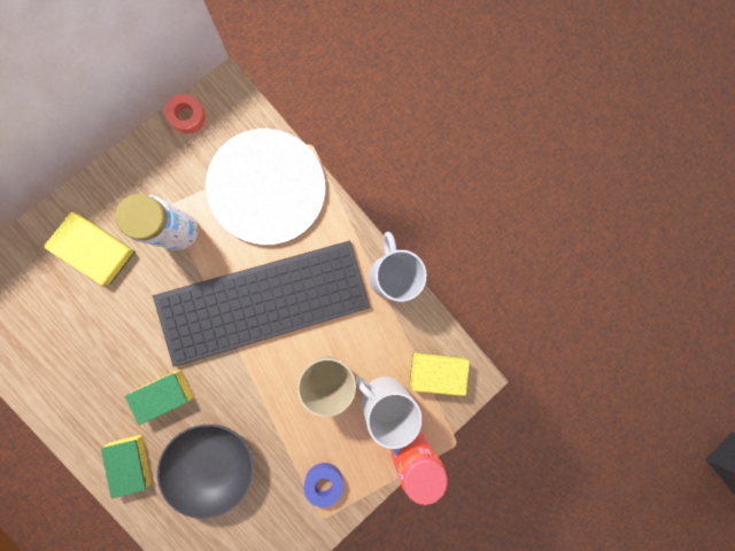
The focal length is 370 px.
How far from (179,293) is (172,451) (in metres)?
0.268

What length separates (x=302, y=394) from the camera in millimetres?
594

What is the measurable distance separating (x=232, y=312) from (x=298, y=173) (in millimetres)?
277

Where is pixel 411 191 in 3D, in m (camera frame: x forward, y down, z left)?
(1.612, -0.368, -0.193)

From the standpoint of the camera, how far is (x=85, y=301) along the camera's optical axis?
64.2 cm

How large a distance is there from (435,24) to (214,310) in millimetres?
1647

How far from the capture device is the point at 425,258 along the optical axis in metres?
1.609

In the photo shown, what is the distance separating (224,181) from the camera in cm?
66.2

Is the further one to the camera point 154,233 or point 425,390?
point 425,390

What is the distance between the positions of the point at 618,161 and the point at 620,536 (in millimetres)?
1700

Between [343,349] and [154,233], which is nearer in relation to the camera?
[154,233]

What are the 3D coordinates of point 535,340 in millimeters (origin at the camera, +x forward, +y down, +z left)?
(1647, 289, -749)

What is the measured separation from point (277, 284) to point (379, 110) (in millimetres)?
1219

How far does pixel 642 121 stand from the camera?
173.2 centimetres

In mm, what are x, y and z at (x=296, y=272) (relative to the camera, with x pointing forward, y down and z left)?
(663, -5, 126)

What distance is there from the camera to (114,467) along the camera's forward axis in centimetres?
61.6

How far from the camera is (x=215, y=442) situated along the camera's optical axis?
65.3 centimetres

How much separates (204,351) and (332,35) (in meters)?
1.518

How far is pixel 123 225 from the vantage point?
52.3 centimetres

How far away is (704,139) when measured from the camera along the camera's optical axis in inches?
69.32
